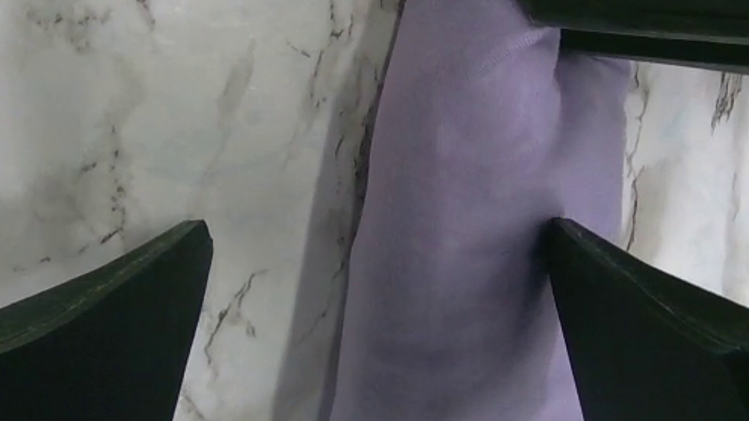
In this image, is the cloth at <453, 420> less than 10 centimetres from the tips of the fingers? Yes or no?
Yes.

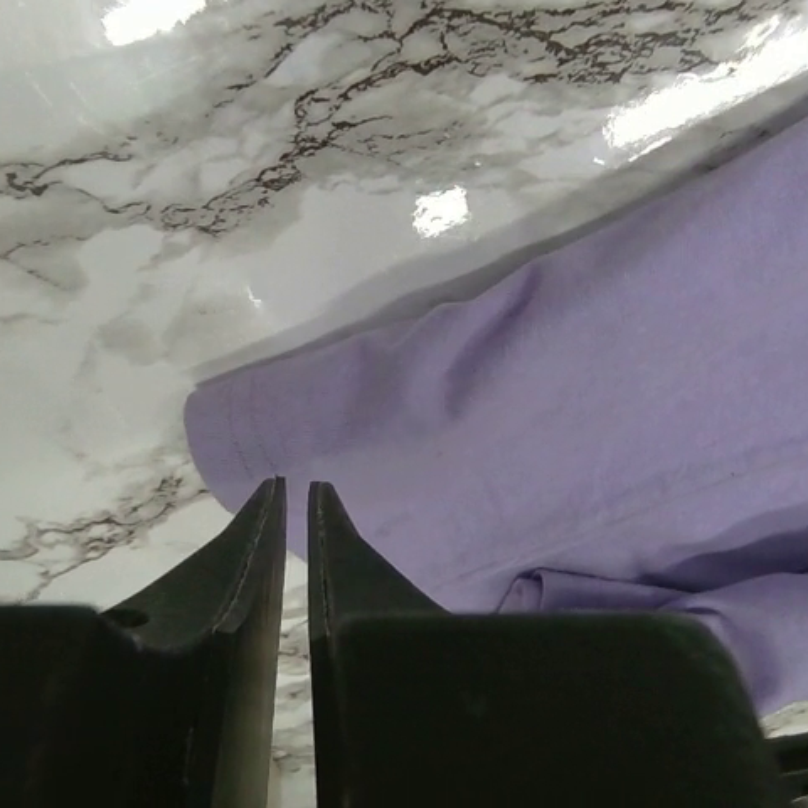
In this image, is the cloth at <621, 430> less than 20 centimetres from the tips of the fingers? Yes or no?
Yes.

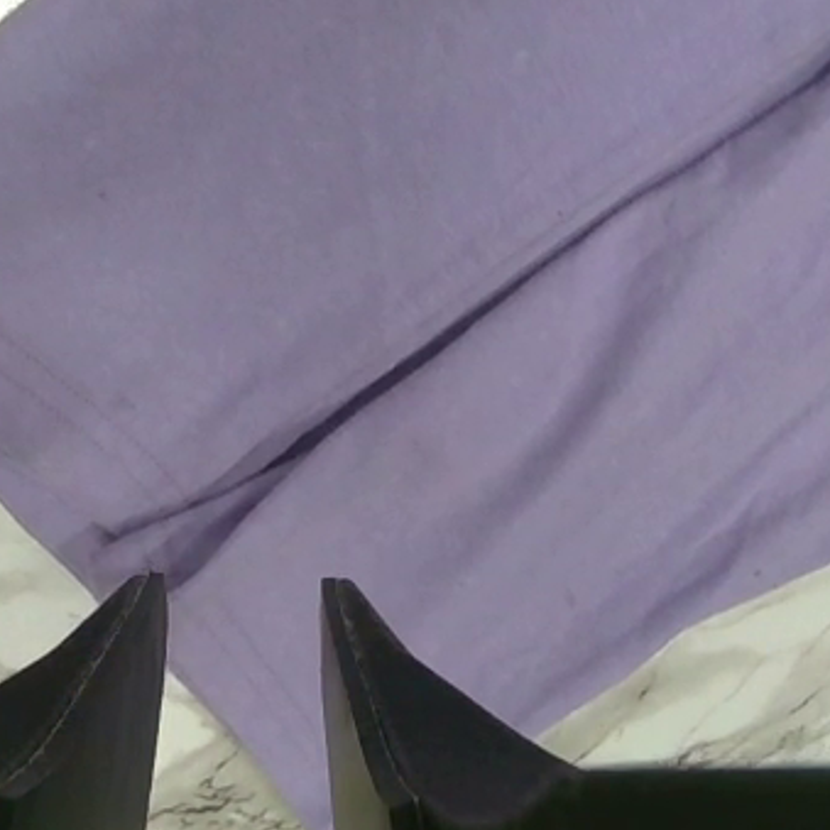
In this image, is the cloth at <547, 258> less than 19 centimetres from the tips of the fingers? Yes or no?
Yes.

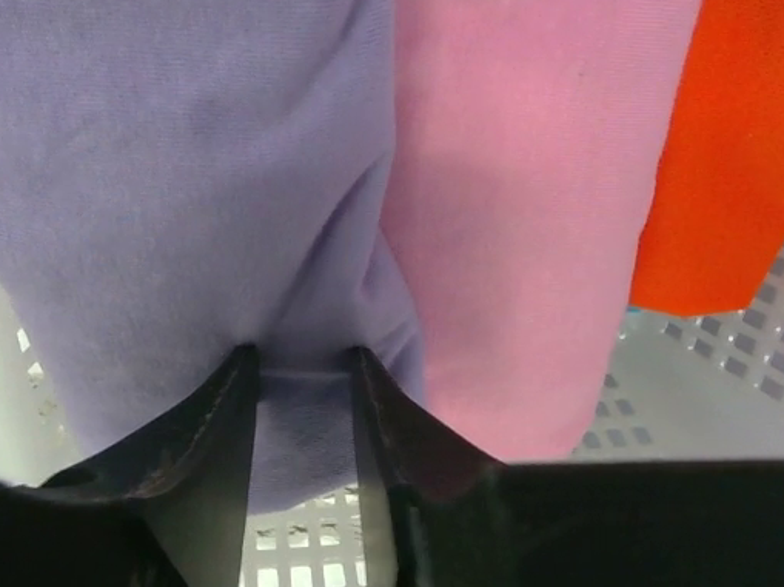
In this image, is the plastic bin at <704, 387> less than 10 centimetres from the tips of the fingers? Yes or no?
No.

